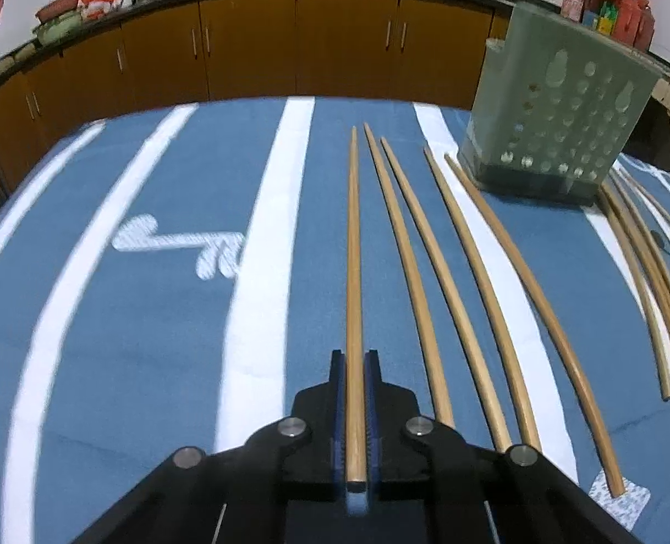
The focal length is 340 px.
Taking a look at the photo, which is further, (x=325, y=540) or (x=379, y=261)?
(x=379, y=261)

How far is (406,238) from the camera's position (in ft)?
0.620

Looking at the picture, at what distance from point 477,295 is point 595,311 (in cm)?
8.5

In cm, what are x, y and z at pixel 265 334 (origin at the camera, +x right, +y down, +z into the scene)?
(-3.2, 2.9, 15.3)

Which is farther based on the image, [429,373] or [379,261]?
[379,261]

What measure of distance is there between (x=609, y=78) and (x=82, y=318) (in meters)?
0.362

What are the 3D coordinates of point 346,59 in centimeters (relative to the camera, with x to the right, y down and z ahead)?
(3.5, -83.6, 113.9)

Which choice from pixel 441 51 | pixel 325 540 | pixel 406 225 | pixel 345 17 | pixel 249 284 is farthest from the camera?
pixel 441 51

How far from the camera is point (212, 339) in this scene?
0.493 feet

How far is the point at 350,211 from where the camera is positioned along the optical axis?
0.677ft

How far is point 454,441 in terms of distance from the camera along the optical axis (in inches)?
2.57

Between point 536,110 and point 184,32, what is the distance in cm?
139.1

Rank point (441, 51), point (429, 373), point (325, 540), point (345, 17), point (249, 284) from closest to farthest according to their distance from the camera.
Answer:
1. point (325, 540)
2. point (429, 373)
3. point (249, 284)
4. point (345, 17)
5. point (441, 51)

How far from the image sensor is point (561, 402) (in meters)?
0.128

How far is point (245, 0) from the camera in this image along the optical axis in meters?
0.922

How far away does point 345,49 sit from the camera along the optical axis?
1103mm

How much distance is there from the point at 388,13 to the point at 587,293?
1269mm

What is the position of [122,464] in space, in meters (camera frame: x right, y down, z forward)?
(-0.094, 0.082, 0.107)

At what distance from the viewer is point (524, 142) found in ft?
0.648

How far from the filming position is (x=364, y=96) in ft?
4.177

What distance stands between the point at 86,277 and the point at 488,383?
0.766ft

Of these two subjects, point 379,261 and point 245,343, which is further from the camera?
point 379,261

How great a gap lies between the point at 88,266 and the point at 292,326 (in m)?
0.144
